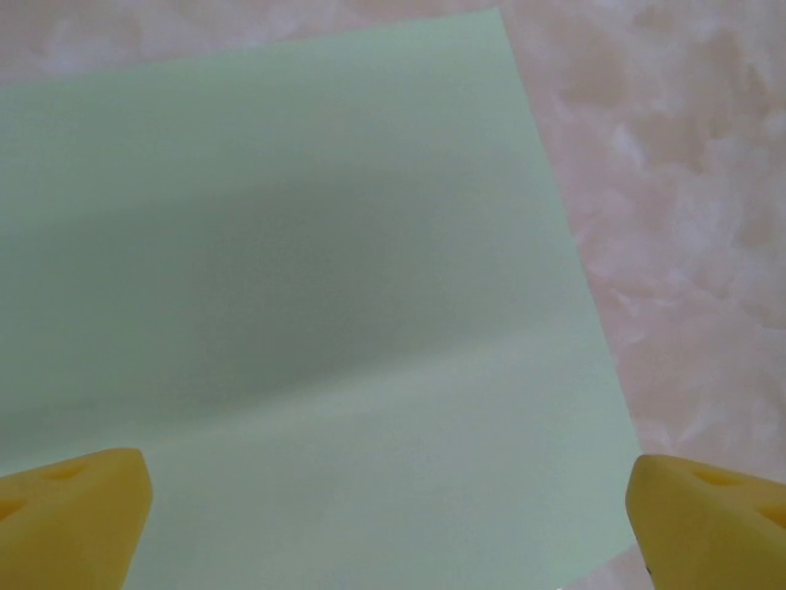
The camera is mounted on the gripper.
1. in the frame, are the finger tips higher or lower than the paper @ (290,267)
Lower.
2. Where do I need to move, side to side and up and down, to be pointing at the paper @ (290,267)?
Left by 0.028 m, up by 0.021 m.
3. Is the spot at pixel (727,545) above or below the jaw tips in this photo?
Below.
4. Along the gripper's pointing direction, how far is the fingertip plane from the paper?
Roughly 0.055 m.
